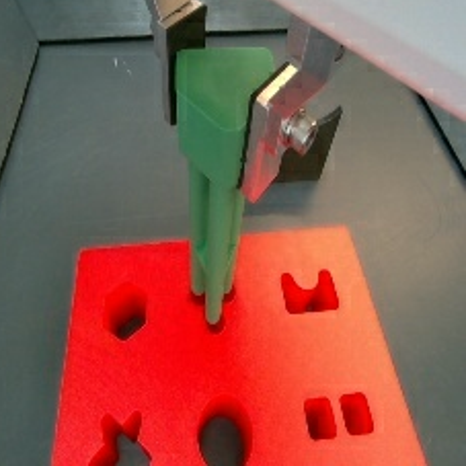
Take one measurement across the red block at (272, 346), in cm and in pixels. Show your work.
Real span ≈ 22.6 cm
Edges: (68, 346), (386, 346)
Span in the image = 386 - 68 = 318 px
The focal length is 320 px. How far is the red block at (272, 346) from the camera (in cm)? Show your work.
Depth = focal length · real span / span in the image = 320 · 22.6 / 318 = 22.7 cm
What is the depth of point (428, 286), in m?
0.303
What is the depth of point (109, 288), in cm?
24.8
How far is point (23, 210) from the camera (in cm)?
34.3
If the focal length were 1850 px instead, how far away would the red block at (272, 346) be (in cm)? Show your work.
Depth = focal length · real span / span in the image = 1850 · 22.6 / 318 = 131.5 cm
